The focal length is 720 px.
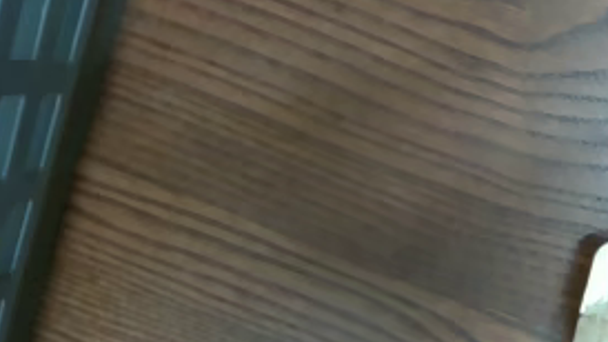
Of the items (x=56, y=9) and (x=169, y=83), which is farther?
(x=169, y=83)

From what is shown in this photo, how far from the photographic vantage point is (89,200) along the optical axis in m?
0.304

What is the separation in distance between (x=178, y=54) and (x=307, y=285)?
9.9 centimetres

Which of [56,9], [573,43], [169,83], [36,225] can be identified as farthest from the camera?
[169,83]

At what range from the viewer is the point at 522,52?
25.5cm

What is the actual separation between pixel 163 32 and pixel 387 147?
0.308ft

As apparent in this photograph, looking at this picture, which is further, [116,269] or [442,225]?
[116,269]

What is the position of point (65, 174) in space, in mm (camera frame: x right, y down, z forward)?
(-87, 2, 296)

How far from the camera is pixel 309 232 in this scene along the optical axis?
0.923ft

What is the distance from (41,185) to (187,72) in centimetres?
6.7

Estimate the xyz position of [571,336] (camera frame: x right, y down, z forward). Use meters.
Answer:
(0.100, 0.062, 0.256)

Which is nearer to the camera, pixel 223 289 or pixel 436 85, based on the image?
pixel 436 85

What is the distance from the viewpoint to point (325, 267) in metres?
0.281

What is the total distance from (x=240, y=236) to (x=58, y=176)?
0.219 feet

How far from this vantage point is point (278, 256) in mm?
285

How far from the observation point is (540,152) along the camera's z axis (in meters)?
0.255

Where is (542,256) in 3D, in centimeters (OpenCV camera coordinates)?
(8.8, 3.1, 25.7)

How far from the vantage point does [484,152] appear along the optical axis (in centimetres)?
26.1

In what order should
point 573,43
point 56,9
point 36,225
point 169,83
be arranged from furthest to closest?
point 169,83 → point 36,225 → point 573,43 → point 56,9

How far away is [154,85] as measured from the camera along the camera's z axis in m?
0.294

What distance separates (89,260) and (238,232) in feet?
0.205

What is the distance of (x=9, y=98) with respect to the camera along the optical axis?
22.2 centimetres

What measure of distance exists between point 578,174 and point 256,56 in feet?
0.415
